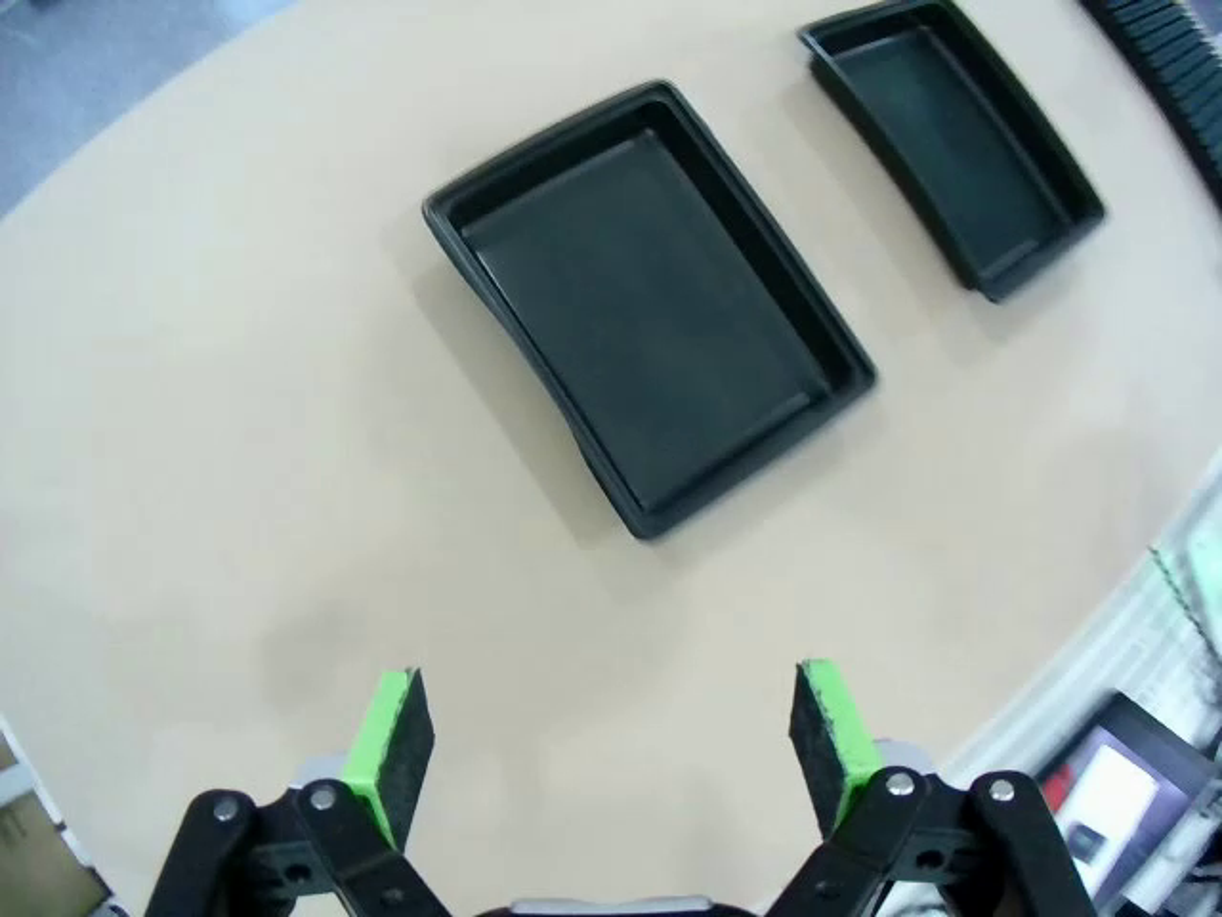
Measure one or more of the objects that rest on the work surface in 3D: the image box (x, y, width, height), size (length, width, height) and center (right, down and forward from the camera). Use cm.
black plastic tray: [424, 82, 450, 457]; [18.7, 13.9, 2.8]; [1.8, -7.7, 31.8] cm

